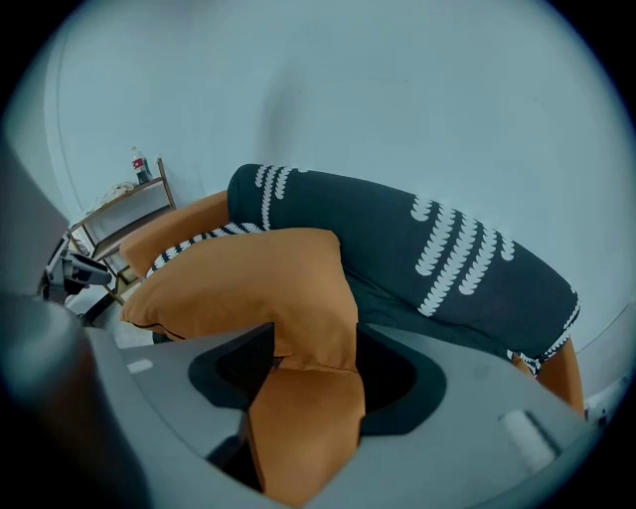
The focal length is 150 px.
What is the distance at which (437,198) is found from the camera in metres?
0.319

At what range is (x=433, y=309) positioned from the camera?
339 mm

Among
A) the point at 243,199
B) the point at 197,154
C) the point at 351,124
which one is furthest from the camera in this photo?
the point at 197,154

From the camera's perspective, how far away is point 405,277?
371mm

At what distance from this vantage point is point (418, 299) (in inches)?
14.15

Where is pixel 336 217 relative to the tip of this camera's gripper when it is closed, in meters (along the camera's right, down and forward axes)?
(0.065, -0.152, 0.329)

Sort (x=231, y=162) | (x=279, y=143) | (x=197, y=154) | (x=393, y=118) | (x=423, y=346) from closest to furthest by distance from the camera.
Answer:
1. (x=423, y=346)
2. (x=393, y=118)
3. (x=279, y=143)
4. (x=231, y=162)
5. (x=197, y=154)

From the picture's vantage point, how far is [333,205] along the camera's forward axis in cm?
43.3

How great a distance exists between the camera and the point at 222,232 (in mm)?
648

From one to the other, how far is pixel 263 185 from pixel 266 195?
0.149 feet

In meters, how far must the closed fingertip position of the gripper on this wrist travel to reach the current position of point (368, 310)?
0.342

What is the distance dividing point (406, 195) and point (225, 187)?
3.320ft

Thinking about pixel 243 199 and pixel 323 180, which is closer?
pixel 323 180

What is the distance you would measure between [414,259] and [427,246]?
4.8 centimetres

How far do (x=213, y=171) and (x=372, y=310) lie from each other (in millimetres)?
1240

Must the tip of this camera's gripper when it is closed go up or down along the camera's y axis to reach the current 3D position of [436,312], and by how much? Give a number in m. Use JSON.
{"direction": "down", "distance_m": 0.119}

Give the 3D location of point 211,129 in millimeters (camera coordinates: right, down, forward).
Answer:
(-667, -766, 678)

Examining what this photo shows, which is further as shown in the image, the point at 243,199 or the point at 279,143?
the point at 243,199

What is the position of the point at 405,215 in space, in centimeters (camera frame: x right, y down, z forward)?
(22.2, -8.9, 33.8)

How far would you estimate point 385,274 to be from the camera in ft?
1.316

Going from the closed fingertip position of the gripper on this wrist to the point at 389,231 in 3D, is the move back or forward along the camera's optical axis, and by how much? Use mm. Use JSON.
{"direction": "forward", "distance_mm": 261}

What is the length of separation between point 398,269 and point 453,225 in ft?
0.589

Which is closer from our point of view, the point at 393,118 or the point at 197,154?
the point at 393,118

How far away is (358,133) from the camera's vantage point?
350 mm

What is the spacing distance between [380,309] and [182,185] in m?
1.481

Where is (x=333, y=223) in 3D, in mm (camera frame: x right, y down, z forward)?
(50, -83, 446)

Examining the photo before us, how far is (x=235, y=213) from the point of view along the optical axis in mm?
678
